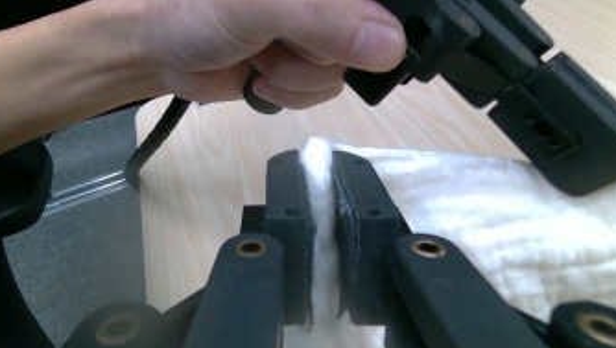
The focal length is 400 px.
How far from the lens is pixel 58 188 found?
4.214 feet

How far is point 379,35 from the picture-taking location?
0.408ft

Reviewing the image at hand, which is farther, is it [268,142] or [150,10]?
[268,142]

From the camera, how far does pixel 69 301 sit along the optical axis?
99.3 centimetres

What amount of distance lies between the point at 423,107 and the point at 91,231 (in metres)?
1.11

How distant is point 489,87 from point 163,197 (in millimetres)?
237

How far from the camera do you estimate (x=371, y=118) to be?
335 mm

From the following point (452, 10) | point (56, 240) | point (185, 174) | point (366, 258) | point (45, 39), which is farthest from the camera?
point (56, 240)

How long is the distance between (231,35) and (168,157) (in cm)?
20.8

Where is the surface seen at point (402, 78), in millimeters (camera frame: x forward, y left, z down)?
(149, -35, -35)

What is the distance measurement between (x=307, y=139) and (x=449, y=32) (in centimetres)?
20.4

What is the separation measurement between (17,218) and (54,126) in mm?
78

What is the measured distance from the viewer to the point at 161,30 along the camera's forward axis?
0.16 m

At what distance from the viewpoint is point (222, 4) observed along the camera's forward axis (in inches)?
5.49

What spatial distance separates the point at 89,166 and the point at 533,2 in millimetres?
1357

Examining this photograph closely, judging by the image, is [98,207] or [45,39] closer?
[45,39]

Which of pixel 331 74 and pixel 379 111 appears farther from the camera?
pixel 379 111

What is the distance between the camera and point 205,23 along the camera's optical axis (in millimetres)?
146

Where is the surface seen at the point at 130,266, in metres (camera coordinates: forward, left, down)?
(1.042, 0.473, 0.246)

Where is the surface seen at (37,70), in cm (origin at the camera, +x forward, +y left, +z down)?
(19.0, 13.6, -5.2)

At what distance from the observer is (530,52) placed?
147 millimetres

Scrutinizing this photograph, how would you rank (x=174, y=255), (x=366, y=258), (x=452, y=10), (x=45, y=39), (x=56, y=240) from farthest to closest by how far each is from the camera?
(x=56, y=240)
(x=174, y=255)
(x=45, y=39)
(x=452, y=10)
(x=366, y=258)

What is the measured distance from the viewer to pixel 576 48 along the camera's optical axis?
1.215 feet
